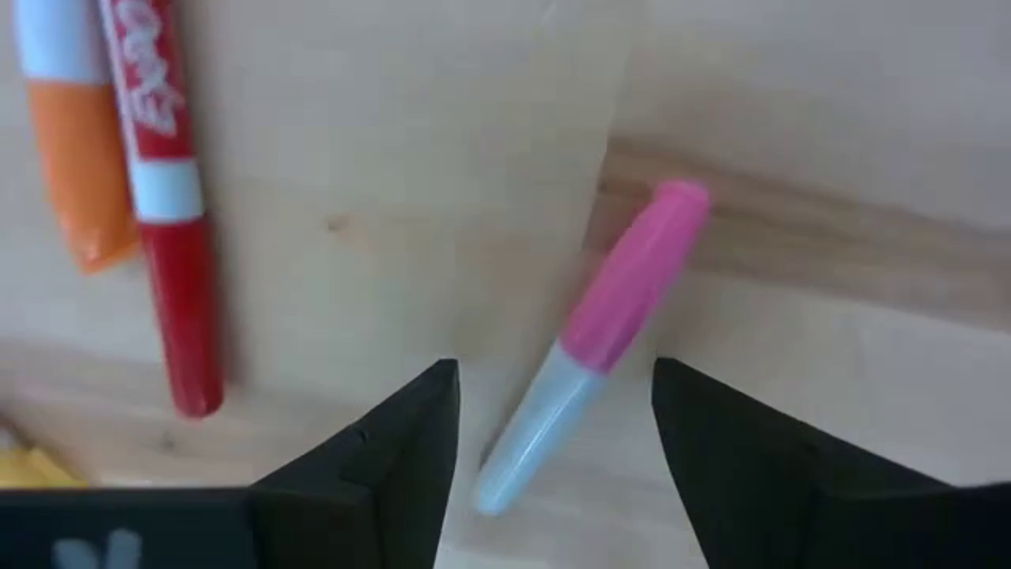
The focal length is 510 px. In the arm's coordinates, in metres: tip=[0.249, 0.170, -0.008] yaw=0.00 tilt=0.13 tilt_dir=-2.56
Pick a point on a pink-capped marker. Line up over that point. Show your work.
Pink-capped marker: pixel (643, 263)
Where the gripper would land: (556, 373)
Offset right in the image ≈ 0.014 m
Offset up in the image ≈ 0.029 m
Image right, in the arm's axes = (cos(yaw), sin(yaw)) = (cos(0.00), sin(0.00)) = (1.000, 0.000)
Image up, in the arm's axes = (-sin(yaw), cos(yaw)) = (0.000, 1.000)
Move = offset right * image right + offset up * image up = 0.014 * (1.000, 0.000) + 0.029 * (0.000, 1.000) = (0.014, 0.029) m
New position = tip + move = (0.249, 0.170) + (0.014, 0.029) = (0.263, 0.199) m
Distance to move = sqrt(0.014^2 + 0.029^2) = 0.032 m
Lined up before moving (within 0.02 m)? 0.032 >= 0.02, so no
